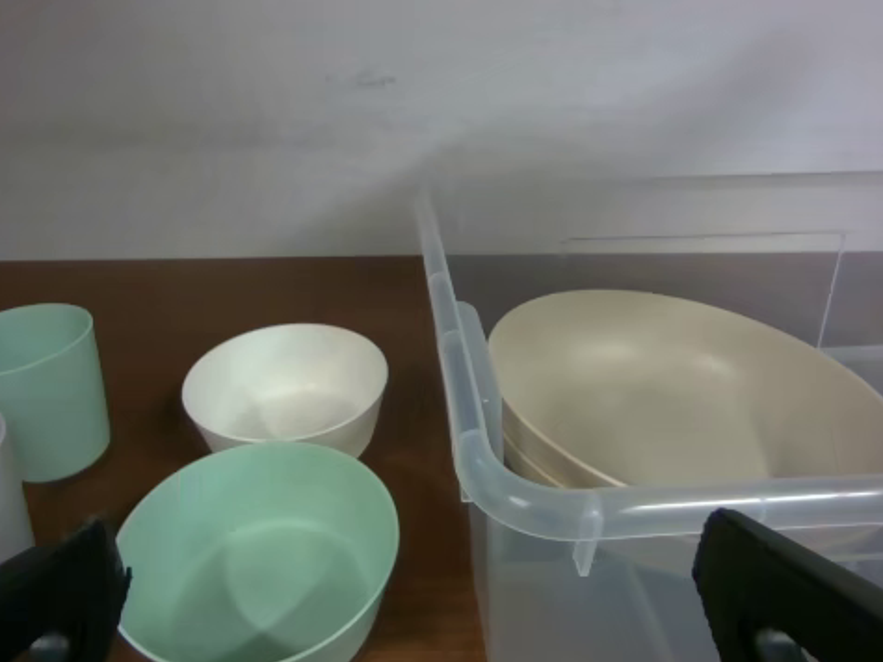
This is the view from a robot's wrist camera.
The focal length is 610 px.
- How far off is the pale green cup at (259, 538) from the hand's fingertips (cm)? Digits only.
= 24
- Give the along-axis distance from the fingertip plane to the bowl at (289, 383). Measure in cm. Digits only.
= 28
- Left or right of the gripper: the bowl at (289, 383)?
= left
